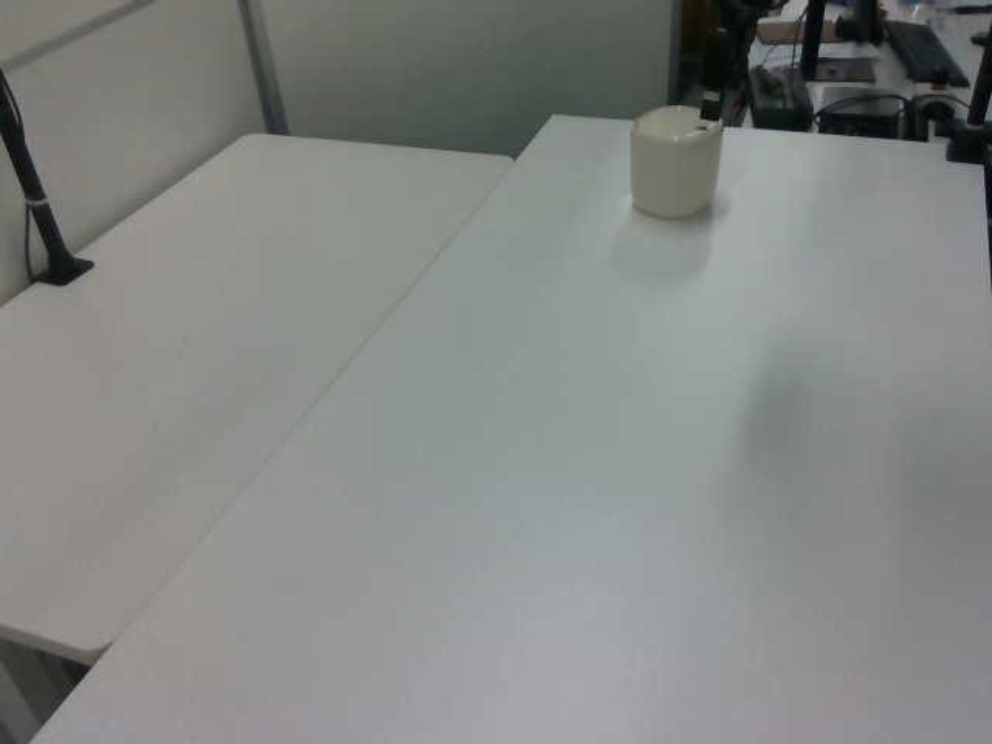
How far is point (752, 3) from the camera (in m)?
0.954
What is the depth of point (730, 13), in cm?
96.3
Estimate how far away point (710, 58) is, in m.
0.966
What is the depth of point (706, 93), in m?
1.012
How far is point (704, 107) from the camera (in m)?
1.022
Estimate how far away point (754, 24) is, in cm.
100.5
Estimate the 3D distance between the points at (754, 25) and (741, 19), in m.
0.041
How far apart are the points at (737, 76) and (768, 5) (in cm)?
12.5
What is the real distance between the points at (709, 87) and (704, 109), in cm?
3.6
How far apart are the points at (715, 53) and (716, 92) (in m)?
0.044
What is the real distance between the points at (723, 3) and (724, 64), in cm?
6.1
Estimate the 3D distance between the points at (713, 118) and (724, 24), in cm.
9.7
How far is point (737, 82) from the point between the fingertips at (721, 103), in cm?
4.4
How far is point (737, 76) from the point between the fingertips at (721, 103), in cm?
4.6
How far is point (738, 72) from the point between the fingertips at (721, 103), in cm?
4.8
